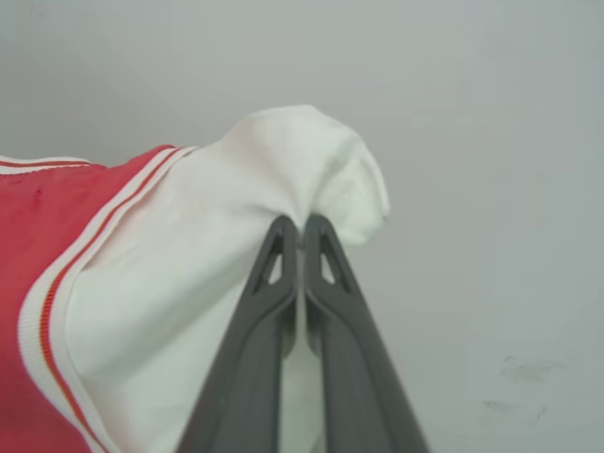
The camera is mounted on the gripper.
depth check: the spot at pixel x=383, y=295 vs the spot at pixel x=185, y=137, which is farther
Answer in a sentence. The spot at pixel x=383, y=295 lies farther out.
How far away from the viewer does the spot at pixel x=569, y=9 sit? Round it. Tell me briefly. Depth: 35 centimeters.
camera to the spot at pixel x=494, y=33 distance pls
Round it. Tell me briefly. 38 centimeters.
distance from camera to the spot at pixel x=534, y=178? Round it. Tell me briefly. Maybe 45 centimeters.
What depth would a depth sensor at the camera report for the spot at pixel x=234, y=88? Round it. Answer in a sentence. Its depth is about 45 centimeters.
